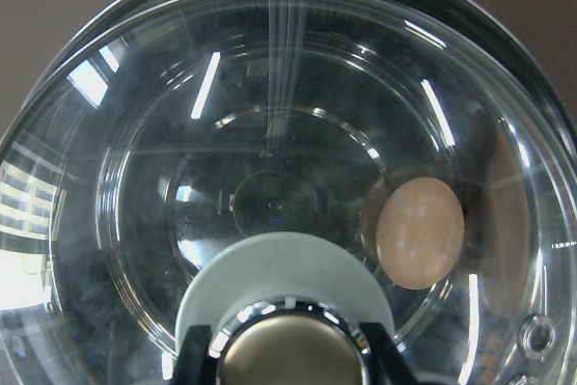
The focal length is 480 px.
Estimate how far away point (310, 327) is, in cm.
12.6
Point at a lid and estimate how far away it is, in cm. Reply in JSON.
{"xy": [284, 90], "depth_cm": 24.9}
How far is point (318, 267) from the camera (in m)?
0.148
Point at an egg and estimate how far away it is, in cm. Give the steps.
Pixel: (421, 220)
Opposite edges: (419, 177), (419, 289)
Apparent size = 289 - 177 = 112 px
Actual size ~ 5.8 cm
Distance = focal length * actual size / apparent size = 480 * 5.8 / 112 = 24.9 cm
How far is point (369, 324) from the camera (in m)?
0.148
